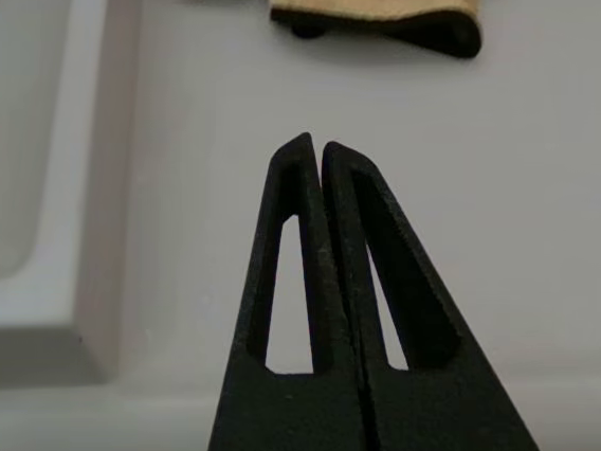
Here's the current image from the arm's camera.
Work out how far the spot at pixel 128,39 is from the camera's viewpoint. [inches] ~12.6 inches
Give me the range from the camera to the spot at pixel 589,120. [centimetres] ~33.3 centimetres
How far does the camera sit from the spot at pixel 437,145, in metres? ~0.322 metres
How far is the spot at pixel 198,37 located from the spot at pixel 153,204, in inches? ~3.9 inches
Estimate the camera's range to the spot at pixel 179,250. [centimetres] ~28.9 centimetres
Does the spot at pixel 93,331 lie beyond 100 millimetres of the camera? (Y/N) Y
